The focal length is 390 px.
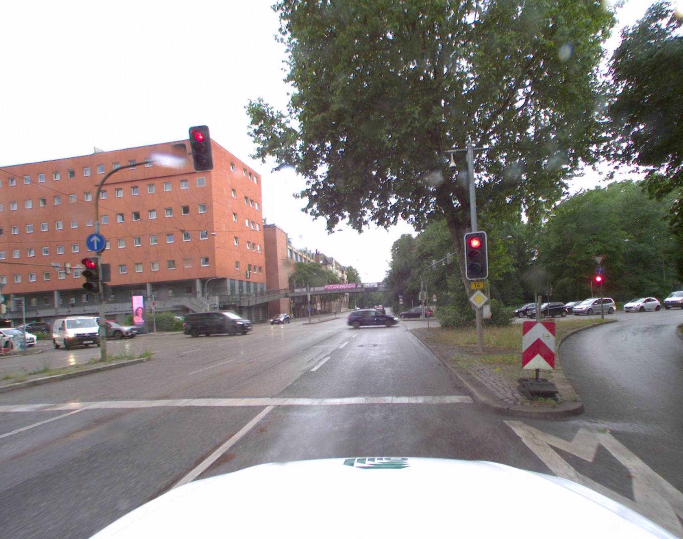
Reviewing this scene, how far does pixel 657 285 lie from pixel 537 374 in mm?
64204

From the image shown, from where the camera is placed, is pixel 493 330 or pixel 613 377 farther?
pixel 493 330

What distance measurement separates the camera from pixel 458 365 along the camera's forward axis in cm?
893

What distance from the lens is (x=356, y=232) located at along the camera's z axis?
27753 millimetres

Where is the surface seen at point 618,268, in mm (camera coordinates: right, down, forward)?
(42859, -132, 58072)

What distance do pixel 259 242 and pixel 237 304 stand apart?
19.0 meters

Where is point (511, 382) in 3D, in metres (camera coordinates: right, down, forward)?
(2.93, 1.91, 6.43)

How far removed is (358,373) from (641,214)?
211 ft

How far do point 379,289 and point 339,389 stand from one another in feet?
228

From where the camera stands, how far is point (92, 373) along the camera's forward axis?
37.1ft

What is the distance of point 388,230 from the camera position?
1180 inches

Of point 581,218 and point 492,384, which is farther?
point 581,218

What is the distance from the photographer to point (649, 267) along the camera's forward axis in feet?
219

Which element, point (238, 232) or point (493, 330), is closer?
point (493, 330)

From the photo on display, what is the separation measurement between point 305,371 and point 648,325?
22.3 meters

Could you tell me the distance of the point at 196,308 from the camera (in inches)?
2233

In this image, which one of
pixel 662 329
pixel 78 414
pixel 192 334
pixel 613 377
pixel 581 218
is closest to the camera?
pixel 78 414

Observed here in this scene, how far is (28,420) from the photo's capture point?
6078 millimetres

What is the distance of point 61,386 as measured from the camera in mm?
9323

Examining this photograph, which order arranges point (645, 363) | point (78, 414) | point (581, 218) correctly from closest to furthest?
point (78, 414)
point (645, 363)
point (581, 218)

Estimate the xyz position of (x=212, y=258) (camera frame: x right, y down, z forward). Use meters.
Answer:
(-18.78, -1.35, 60.09)

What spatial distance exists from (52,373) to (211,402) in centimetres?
659

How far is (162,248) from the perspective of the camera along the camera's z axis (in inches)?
2455
